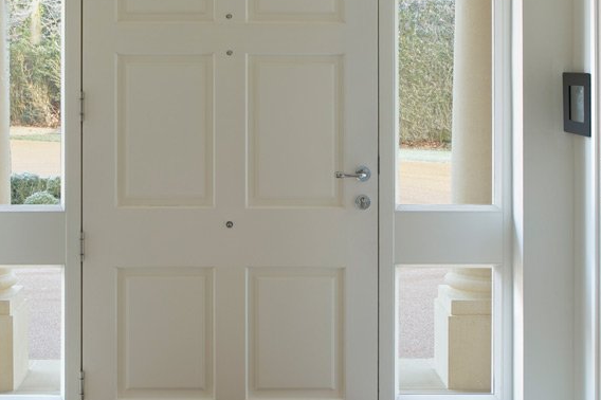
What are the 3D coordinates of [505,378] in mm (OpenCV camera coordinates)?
(763, 667, 4836)

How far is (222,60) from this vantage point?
4.75 meters

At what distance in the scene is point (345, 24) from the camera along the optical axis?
4.77 m

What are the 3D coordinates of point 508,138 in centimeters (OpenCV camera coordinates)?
(76, -23, 478)

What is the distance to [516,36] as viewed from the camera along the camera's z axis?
15.4 feet

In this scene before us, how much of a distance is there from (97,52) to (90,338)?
106cm

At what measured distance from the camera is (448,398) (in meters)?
4.87

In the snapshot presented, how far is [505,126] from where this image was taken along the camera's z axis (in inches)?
188

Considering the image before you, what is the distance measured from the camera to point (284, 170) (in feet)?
15.7

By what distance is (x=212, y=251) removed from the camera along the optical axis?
477 centimetres

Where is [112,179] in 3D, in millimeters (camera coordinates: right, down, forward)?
(-698, -77, 4728)

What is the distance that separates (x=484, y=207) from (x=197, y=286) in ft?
3.64

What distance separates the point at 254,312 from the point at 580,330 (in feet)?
3.87

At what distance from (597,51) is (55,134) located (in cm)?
195

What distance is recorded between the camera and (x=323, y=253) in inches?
189

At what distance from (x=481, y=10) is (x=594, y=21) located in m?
0.62

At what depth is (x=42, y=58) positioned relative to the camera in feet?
15.5

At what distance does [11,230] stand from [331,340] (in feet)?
4.16
